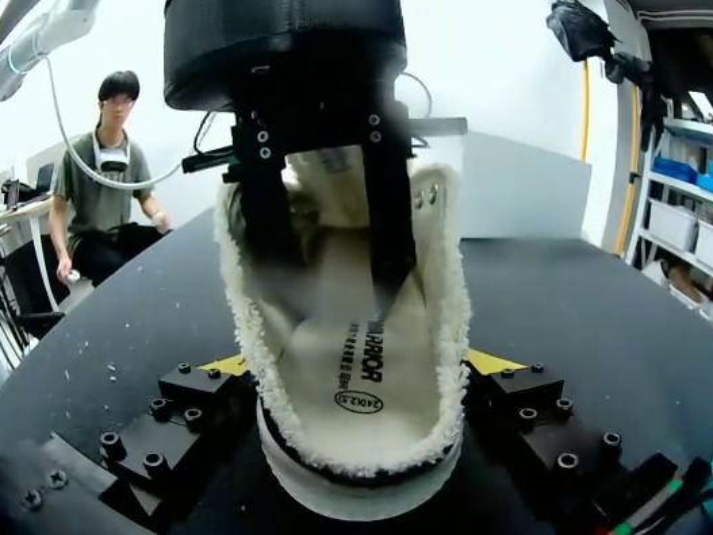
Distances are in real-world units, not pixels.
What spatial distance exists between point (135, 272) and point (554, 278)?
1.413 ft

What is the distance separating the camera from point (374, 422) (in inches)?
3.33

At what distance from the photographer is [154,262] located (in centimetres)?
24.8

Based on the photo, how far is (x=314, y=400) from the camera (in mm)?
94

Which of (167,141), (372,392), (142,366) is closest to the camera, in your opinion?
(372,392)

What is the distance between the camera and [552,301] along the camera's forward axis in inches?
8.23

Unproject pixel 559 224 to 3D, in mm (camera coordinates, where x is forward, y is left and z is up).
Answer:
(383, -335, 66)

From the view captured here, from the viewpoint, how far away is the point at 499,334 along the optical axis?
0.567ft

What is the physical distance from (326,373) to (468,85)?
139.2 centimetres

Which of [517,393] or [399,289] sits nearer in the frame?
[517,393]

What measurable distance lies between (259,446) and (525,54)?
154.8cm

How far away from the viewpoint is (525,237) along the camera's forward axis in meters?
0.379

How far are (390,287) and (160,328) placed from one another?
5.97 inches

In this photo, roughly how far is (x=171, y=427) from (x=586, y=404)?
7.31 inches

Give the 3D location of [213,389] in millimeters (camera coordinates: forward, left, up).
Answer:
(73, 43, -38)

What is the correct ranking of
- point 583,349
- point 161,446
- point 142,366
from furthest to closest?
point 583,349 > point 142,366 > point 161,446

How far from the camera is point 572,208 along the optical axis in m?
0.374

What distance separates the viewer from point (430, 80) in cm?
107.5

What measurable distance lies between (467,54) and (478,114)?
301 mm

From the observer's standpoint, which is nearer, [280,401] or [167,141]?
[280,401]

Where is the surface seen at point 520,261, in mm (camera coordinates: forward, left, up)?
(294, -190, 5)

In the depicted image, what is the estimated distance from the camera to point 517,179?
335mm

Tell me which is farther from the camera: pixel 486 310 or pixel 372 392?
pixel 486 310
